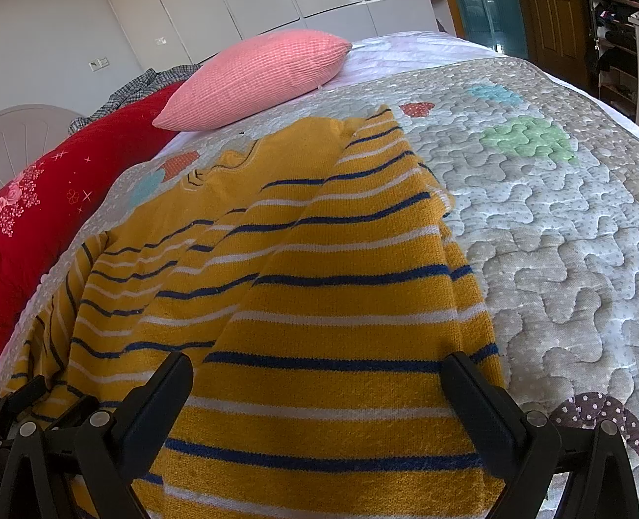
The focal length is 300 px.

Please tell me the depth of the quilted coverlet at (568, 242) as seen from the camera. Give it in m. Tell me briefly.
About 0.124 m.
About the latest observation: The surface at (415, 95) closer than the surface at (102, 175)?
Yep.
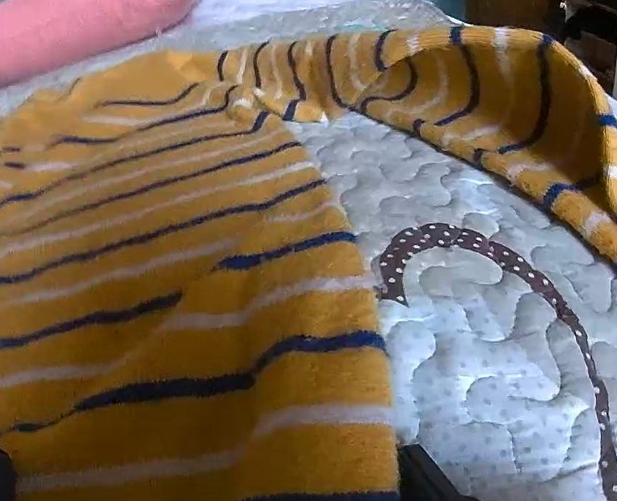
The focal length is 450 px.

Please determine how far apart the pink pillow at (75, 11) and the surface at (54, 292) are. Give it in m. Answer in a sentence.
It's about 0.552 m.
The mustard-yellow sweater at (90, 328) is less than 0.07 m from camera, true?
Nope.
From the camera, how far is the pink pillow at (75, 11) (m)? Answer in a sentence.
The depth is 0.508 m.
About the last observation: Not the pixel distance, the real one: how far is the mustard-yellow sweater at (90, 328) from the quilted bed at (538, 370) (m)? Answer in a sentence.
My estimate is 0.141 m.
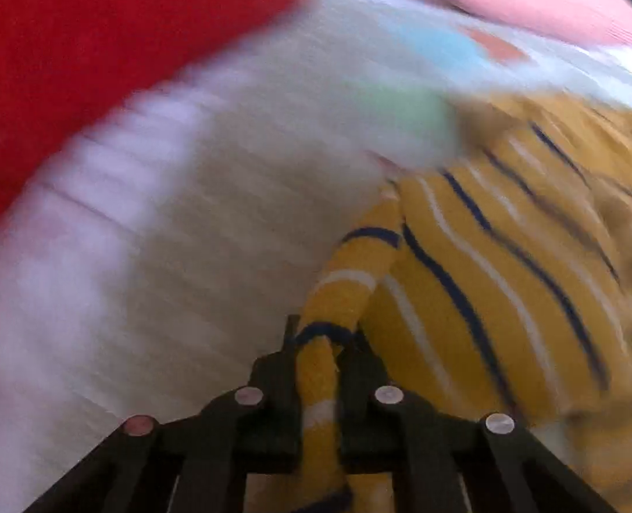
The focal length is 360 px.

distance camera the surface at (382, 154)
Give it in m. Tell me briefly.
Somewhere near 0.220 m.
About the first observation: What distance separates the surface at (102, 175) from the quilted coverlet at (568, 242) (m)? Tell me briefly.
0.771 m or so.
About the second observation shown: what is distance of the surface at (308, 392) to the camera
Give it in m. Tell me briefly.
0.101 m or so.
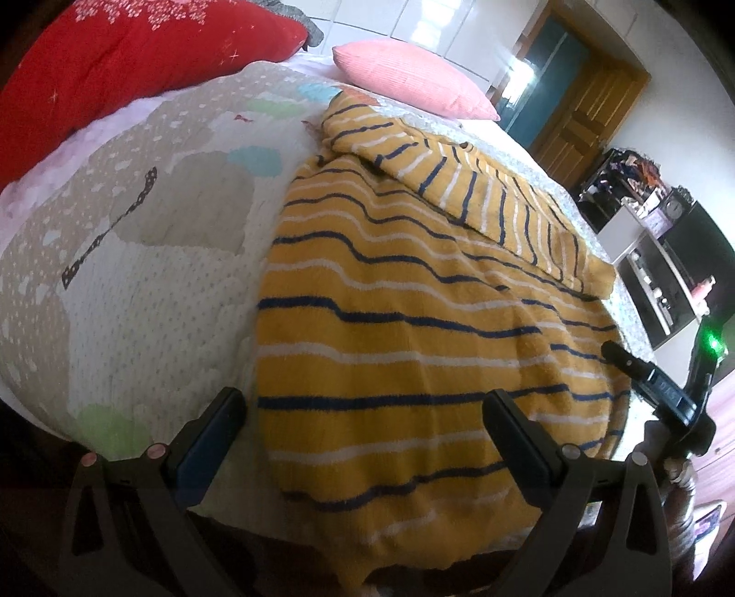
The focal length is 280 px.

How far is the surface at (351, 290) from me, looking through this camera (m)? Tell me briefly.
Close to 0.136 m.
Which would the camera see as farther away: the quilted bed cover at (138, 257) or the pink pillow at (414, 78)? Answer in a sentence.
It would be the pink pillow.
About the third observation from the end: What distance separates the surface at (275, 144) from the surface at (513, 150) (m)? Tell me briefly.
About 0.119 m, straight-line.
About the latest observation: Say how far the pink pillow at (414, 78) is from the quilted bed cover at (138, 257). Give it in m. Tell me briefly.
Around 0.640 m, point to point.
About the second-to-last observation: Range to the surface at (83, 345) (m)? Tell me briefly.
0.149 m from the camera.
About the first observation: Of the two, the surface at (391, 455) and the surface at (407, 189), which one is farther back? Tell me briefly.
Farther: the surface at (407, 189)
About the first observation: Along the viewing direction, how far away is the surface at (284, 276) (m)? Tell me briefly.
Maybe 0.148 m.
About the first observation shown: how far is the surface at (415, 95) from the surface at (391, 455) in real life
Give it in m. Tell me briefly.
0.391 m
